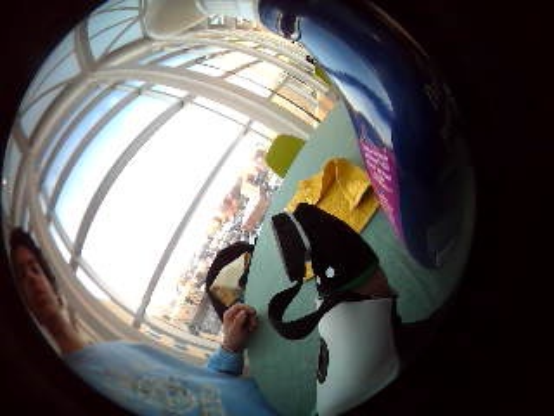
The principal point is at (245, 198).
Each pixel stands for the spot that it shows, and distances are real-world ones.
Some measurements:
Prompt: How far is it from the point at [213, 290] over to the point at [127, 186]? Roughly is fine. Tell me briefly.
Response: Estimated: 164 centimetres.

Prompt: Tell me the distance from the camera to the point at [127, 186]. Roughly is fine. Tell me briefly.
Response: Looks like 134 centimetres.

Prompt: Please tell me the depth of the point at [182, 143] as seen from the camera. Roughly is fine. Tell me briefly.
Response: Estimated at 170 centimetres.

Prompt: Depth of the point at [243, 260] from the viewer? Roughly is fine. Tell me briefly.
Response: Roughly 74 centimetres.

Prompt: I'd like to know which is nearer the camera: the point at [128, 201] or the point at [213, 281]. Tell me briefly.
Response: The point at [213, 281], by the look of it.

Prompt: What distance is the point at [134, 182] from the camera at? Roughly is fine. Tell me briefly.
Response: 138 centimetres or so.

